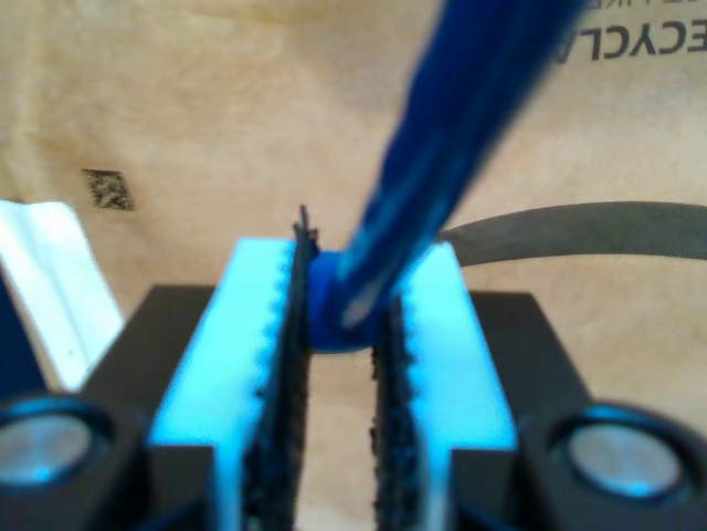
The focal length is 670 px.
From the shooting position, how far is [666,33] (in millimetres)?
237

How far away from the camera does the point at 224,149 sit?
10.58 inches

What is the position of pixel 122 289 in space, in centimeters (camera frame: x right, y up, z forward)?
(-10.9, -1.2, 30.7)

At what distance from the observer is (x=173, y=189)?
0.28 metres

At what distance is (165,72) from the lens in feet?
0.85

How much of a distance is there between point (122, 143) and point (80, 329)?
100 millimetres

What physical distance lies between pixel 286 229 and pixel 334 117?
0.169 feet

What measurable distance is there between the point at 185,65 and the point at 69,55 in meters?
0.04

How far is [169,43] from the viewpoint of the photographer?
0.829ft

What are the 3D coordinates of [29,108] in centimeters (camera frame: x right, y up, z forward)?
(-13.3, 6.1, 27.1)

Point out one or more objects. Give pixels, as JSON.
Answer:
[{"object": "bright-blue cable", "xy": [464, 123]}]

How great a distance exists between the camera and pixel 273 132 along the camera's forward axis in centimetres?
26.4

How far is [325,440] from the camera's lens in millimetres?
337

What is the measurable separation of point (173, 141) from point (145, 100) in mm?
18

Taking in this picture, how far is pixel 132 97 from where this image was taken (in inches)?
10.38
